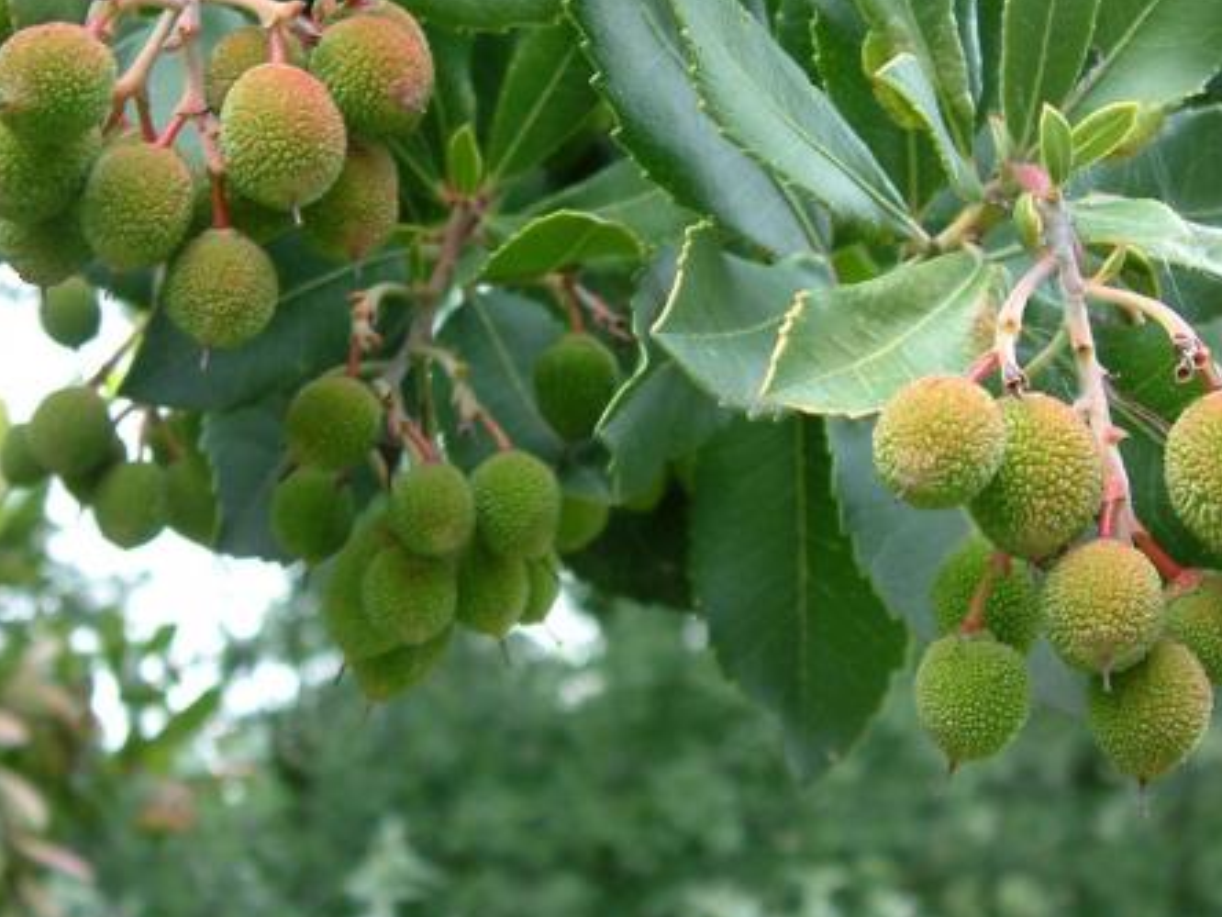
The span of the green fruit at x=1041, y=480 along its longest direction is 1.7cm.
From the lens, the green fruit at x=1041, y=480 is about 34.8cm away.
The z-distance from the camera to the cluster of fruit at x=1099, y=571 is 34.8cm.
